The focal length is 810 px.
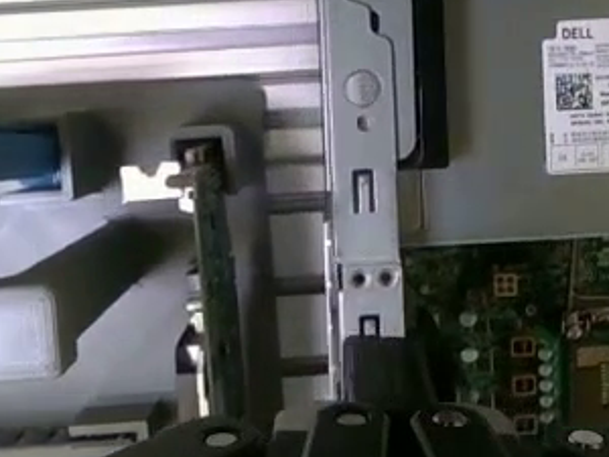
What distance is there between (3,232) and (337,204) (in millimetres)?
226

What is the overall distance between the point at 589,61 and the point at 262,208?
0.194 m

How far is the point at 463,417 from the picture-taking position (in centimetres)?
12.8

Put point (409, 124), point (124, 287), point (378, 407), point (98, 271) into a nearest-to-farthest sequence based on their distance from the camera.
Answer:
1. point (378, 407)
2. point (409, 124)
3. point (98, 271)
4. point (124, 287)

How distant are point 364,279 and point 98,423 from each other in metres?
0.212

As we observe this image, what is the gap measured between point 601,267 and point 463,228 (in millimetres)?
172

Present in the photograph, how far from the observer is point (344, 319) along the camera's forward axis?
0.213m

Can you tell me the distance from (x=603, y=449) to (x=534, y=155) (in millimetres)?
119

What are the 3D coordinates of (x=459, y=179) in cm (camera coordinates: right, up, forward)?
(4.3, 1.4, 22.2)

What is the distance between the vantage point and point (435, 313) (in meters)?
0.373

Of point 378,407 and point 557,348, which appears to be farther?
point 557,348

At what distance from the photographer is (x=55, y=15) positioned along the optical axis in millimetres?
371

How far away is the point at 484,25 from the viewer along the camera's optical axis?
21.6cm

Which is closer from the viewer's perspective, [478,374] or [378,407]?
[378,407]

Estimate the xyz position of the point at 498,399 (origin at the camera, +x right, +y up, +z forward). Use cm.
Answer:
(8.9, -7.8, 37.6)

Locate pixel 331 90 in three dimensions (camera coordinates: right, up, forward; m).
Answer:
(0.007, 0.036, 0.204)

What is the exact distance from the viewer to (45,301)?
0.797 ft

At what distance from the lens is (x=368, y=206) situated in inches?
8.23

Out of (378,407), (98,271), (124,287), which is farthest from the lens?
(124,287)

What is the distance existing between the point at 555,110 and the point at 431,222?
46mm

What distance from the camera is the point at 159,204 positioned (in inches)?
14.83

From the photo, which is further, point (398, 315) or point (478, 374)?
point (478, 374)

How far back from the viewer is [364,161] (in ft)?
0.680
